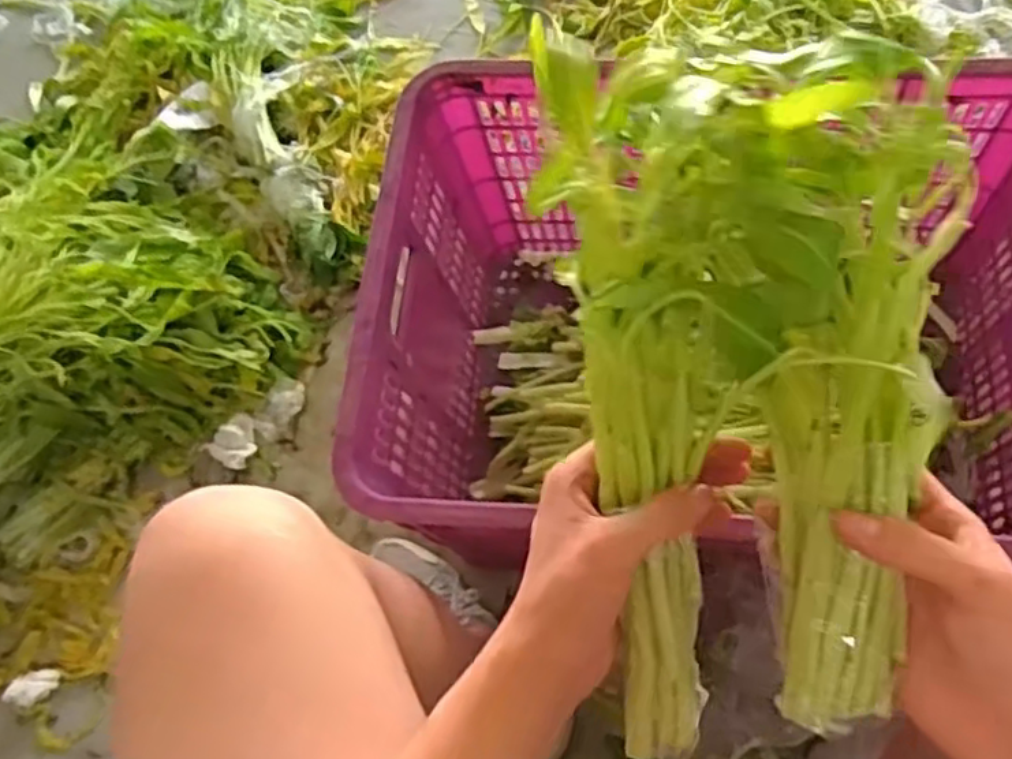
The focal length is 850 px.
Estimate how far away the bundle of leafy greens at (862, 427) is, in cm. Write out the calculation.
Endpoints: (879, 39), (805, 728)
Real size: about 33.0 cm
Apparent size = sqrt((879 - 805)^2 + (728 - 39)^2) = 693 px
Depth = focal length * real size / apparent size = 850 * 33.0 / 693 = 40.5 cm
